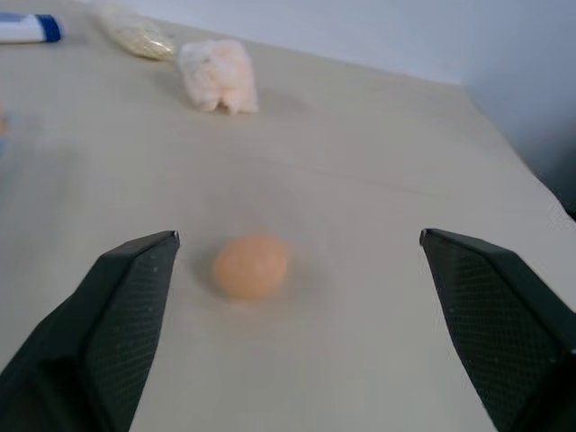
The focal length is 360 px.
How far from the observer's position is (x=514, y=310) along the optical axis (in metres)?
0.065

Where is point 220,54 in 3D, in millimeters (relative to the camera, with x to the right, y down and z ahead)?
(-73, -188, 409)

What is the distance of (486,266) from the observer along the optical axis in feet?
0.239

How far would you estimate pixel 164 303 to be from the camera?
0.302ft

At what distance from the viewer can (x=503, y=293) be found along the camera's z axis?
0.068m

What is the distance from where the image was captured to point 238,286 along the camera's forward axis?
22.6 centimetres

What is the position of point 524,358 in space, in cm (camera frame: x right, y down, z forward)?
(4.3, 2.5, 6.2)

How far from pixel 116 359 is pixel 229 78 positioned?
1.319 feet

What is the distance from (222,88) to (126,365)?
40.0cm

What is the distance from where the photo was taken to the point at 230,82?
16.57 inches

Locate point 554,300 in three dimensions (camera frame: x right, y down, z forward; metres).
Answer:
(0.049, 0.015, 0.063)

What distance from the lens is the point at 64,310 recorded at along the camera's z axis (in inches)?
2.39

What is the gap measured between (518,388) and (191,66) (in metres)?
0.426

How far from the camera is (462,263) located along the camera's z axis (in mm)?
82

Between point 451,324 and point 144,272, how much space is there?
0.074 m

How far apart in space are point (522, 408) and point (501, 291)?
2.1cm

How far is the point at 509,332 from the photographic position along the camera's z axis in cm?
6.6
